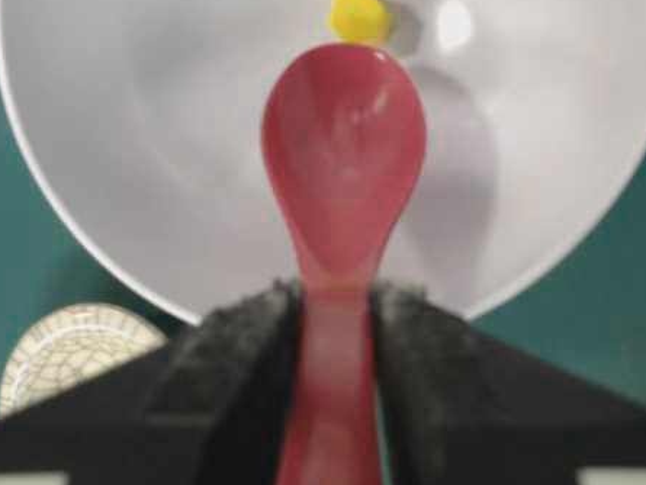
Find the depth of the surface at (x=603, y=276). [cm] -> 24.6 cm.
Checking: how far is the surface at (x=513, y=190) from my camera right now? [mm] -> 211 mm.
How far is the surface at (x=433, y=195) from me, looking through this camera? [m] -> 0.227 m.
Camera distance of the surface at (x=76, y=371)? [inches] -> 10.4 in.
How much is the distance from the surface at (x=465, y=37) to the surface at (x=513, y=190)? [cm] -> 4.4 cm.
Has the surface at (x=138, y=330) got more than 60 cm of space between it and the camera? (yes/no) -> No.
